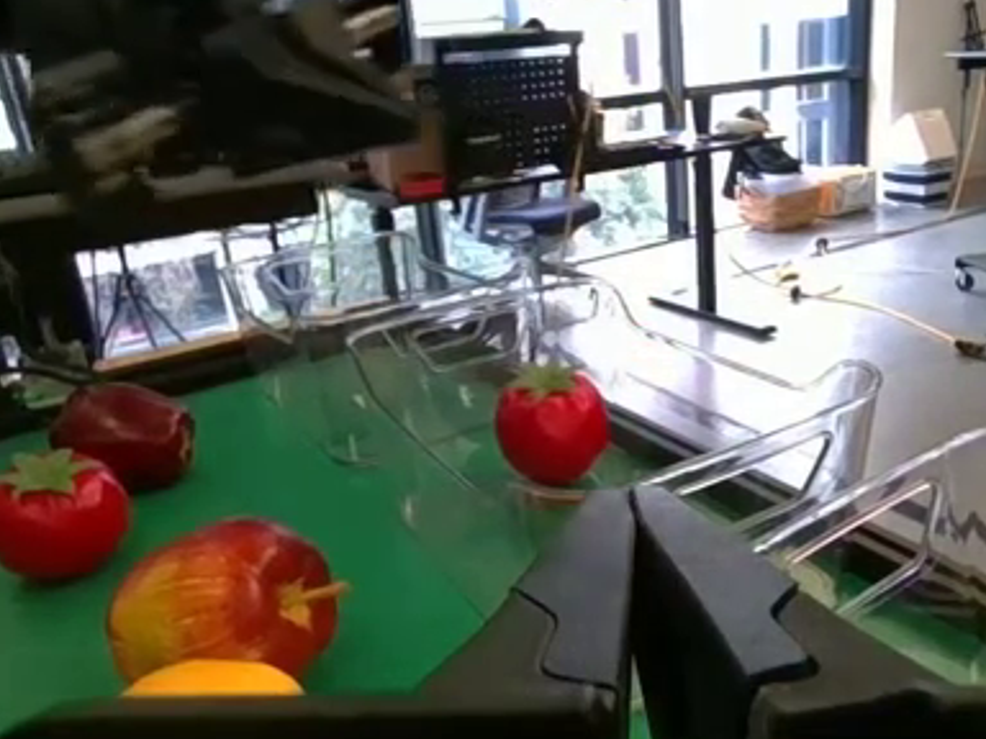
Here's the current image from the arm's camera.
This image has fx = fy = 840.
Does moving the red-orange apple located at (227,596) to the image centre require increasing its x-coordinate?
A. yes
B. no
A

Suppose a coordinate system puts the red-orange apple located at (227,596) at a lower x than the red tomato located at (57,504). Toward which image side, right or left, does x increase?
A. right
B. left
B

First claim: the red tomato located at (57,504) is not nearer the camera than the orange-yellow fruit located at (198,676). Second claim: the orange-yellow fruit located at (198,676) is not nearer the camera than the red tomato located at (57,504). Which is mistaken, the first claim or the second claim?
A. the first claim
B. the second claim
B

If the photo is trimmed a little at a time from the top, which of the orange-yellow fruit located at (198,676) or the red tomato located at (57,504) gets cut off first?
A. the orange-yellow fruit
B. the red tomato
B

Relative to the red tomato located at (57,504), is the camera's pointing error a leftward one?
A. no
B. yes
A

